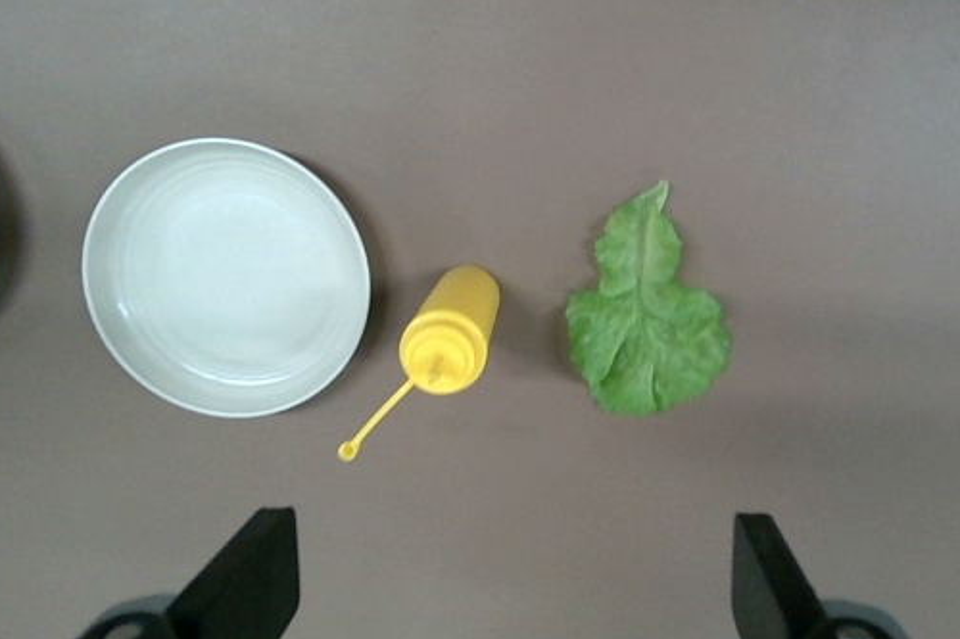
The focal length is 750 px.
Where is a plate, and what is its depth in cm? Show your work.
Location: (223, 267)
Opposite edges: (83, 278), (369, 278)
Size in the image = 369 - 83 = 286 px
Physical size ~ 19.9 cm
Depth = focal length * physical size / size in the image = 750 * 19.9 / 286 = 52.2 cm
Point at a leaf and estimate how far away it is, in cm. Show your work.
Location: (649, 334)
Opposite edges: (602, 233), (677, 403)
Size in the image = sqrt((677 - 602)**2 + (403 - 233)**2) = 186 px
Physical size ~ 14.0 cm
Depth = focal length * physical size / size in the image = 750 * 14.0 / 186 = 56.5 cm
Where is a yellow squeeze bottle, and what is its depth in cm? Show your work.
Location: (444, 342)
Opposite edges: (400, 357), (461, 391)
Size in the image = sqrt((461 - 400)**2 + (391 - 357)**2) = 70 px
Physical size ~ 3.7 cm
Depth = focal length * physical size / size in the image = 750 * 3.7 / 70 = 39.6 cm
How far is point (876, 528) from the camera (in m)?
0.58
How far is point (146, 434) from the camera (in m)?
0.56
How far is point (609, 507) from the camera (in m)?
0.58
